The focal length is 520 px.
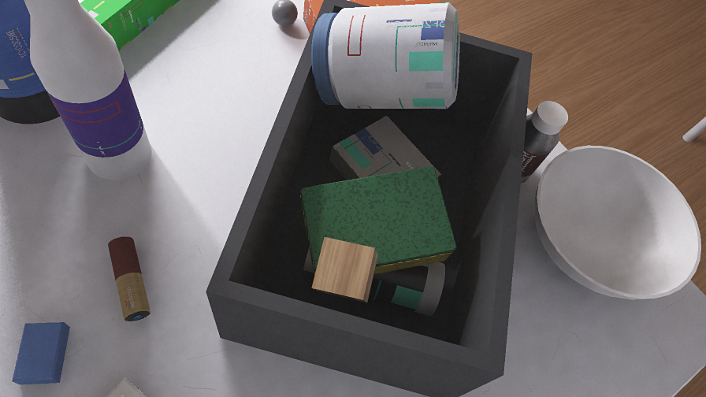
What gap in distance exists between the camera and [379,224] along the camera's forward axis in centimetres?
41.2

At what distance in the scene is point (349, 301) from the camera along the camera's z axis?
18.52 inches

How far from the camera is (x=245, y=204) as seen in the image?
372 millimetres

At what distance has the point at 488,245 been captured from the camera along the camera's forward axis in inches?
16.31

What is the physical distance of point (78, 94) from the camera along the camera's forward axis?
0.391m

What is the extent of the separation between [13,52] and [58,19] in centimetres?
12.9

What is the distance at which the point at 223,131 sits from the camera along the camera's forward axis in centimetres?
54.2

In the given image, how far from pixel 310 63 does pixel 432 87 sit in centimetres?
10.6

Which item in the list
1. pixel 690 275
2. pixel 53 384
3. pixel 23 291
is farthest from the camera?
pixel 690 275

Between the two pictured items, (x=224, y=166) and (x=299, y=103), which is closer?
(x=299, y=103)

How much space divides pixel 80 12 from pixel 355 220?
24.4 centimetres

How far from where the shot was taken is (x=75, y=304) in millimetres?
439

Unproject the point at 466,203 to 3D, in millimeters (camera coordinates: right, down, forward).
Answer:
(116, 5, 533)

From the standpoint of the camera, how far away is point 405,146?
528mm

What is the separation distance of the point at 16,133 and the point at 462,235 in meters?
0.444

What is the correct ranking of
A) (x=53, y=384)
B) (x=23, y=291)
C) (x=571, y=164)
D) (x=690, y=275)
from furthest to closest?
(x=571, y=164), (x=690, y=275), (x=23, y=291), (x=53, y=384)

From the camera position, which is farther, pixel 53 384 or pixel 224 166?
pixel 224 166

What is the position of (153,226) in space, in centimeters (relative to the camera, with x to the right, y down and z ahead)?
(-18.3, 2.6, 48.1)

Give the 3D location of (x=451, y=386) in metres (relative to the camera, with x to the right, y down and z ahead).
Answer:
(0.075, 0.142, 0.396)

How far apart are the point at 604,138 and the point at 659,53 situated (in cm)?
48.8

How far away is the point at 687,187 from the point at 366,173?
4.627 feet

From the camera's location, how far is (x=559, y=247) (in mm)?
527
